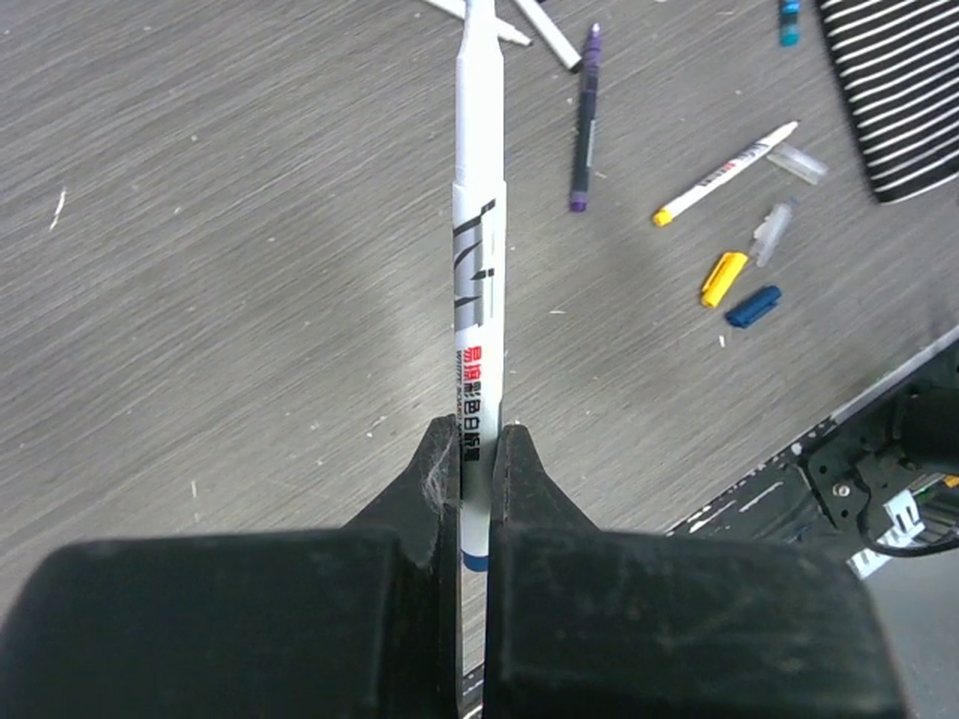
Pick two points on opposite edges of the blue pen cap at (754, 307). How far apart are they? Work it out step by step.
Actual size ≈ 4.4 cm
Endpoints: (731, 324), (780, 289)
Size in pixels = √((780 − 731)² + (324 − 289)²) = 60 px
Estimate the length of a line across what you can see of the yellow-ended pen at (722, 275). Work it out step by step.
Actual size ≈ 4.2 cm
Endpoints: (704, 303), (739, 252)
Size in pixels = √((739 − 704)² + (303 − 252)²) = 62 px
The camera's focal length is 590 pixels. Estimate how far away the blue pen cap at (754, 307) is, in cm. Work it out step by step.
Distance = focal length × actual size ÷ size in pixels = 590 × 4.4 ÷ 60 = 43.3 cm
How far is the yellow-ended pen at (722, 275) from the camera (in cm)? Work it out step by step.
Distance = focal length × actual size ÷ size in pixels = 590 × 4.2 ÷ 62 = 40.0 cm
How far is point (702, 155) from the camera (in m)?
0.400
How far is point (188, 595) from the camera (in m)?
0.033
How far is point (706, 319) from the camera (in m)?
0.409
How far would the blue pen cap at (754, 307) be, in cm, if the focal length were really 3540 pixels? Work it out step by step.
Distance = focal length × actual size ÷ size in pixels = 3540 × 4.4 ÷ 60 = 259.6 cm
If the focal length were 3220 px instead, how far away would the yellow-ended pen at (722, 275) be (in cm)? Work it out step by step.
Distance = focal length × actual size ÷ size in pixels = 3220 × 4.2 ÷ 62 = 218.1 cm
